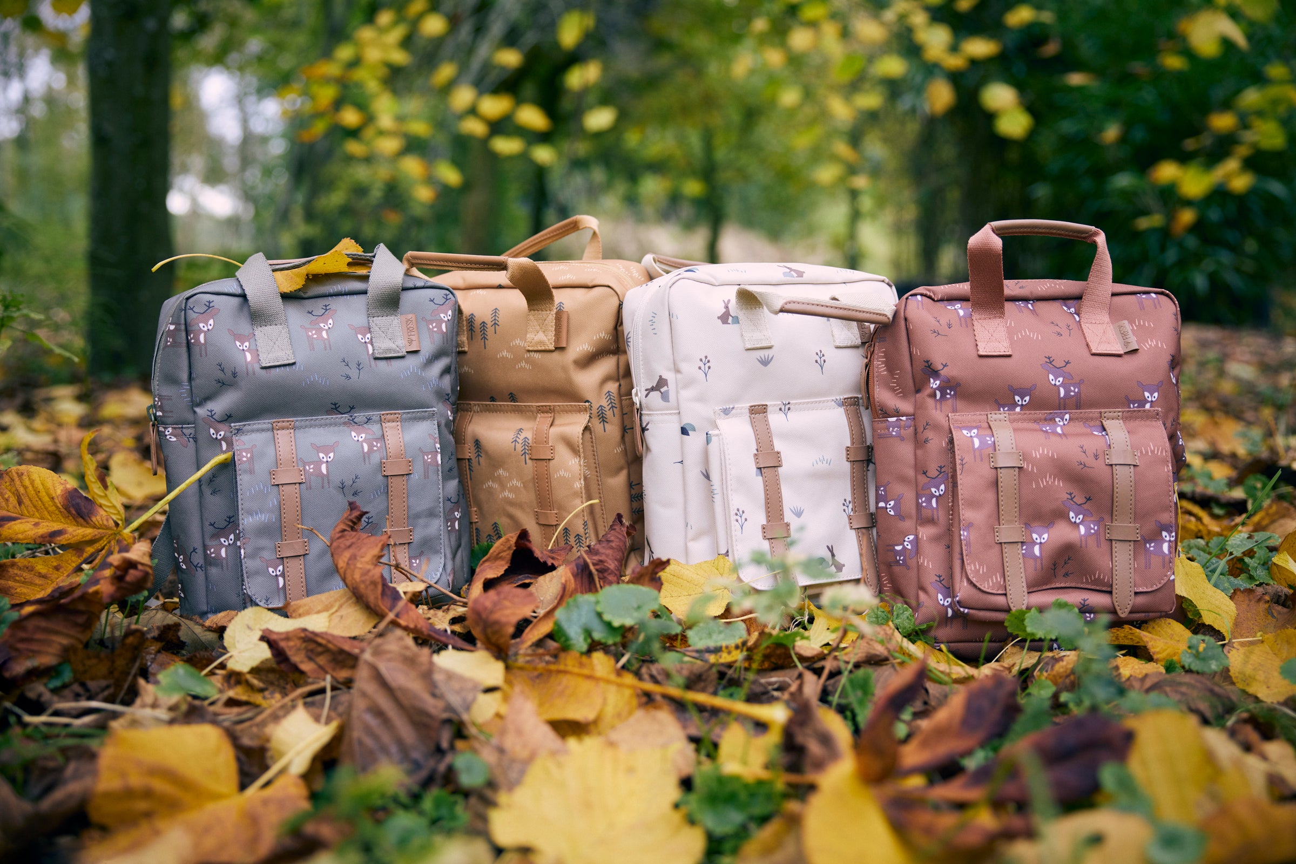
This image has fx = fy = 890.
Quick check: the front pocket flap at <1064, 499> wider than 40 cm?
[A] Yes
[B] No
B
How far back from the lens is the cream backpack at <756, 413>?
[A] 141.2 cm
[B] 77.3 cm
B
the grey backpack at <305, 429> how wide
[A] 54.9 cm
[B] 27.2 cm
[C] 110.7 cm
[D] 13.5 cm
B
Edge to edge, how wide is the backpack at <1029, 442>?
[A] 36.0 cm
[B] 24.6 cm
B
In the real world, how wide is the cream backpack at <756, 413>?
[A] 4.5 cm
[B] 7.3 cm
[C] 11.9 cm
[D] 19.4 cm
D
Which one is deeper in the image, the tan backpack at <542, 390> or the brown leather strap at <1121, 512>?
[A] the brown leather strap
[B] the tan backpack
B
